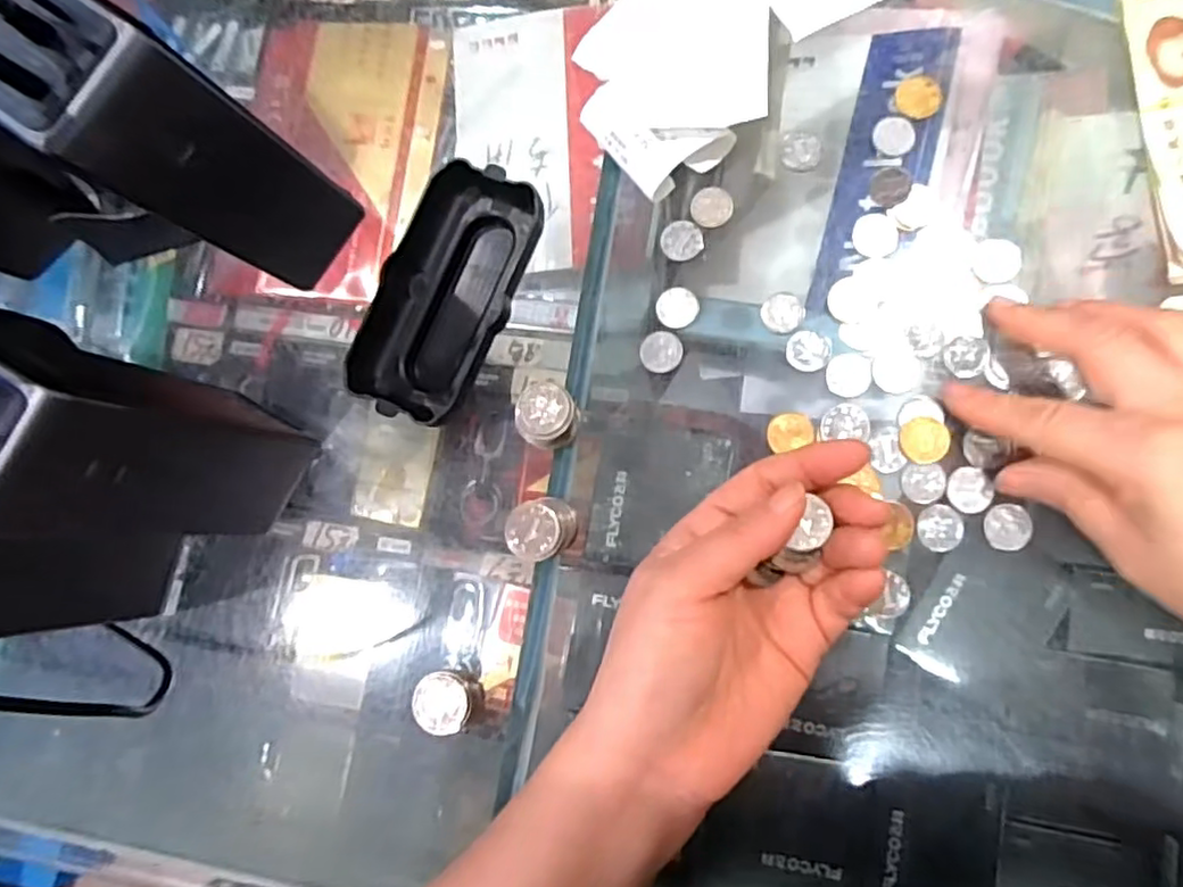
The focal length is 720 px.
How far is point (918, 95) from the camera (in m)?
0.315
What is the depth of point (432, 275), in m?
0.301
